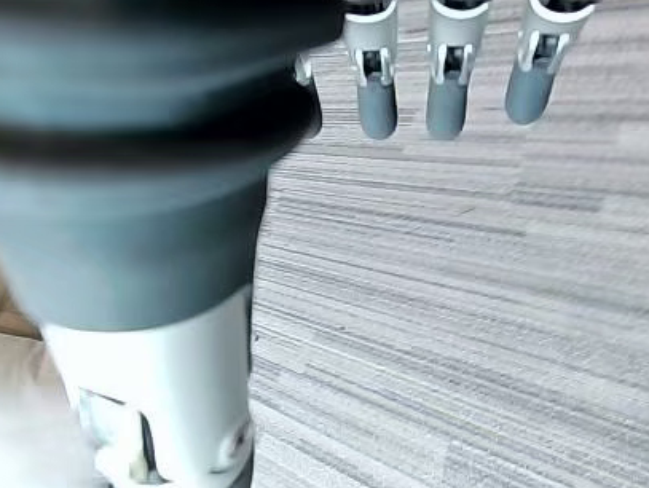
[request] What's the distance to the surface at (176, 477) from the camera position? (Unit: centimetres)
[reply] The range from the camera to the surface at (176, 477) is 9.4 cm.
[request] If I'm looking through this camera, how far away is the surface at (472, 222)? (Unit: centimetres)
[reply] The surface at (472, 222) sits 67.3 cm from the camera.
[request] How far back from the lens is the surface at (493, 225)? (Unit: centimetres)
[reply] The estimated depth of the surface at (493, 225) from the camera is 65.5 cm.
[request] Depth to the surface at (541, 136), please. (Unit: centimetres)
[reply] The surface at (541, 136) sits 64.9 cm from the camera.
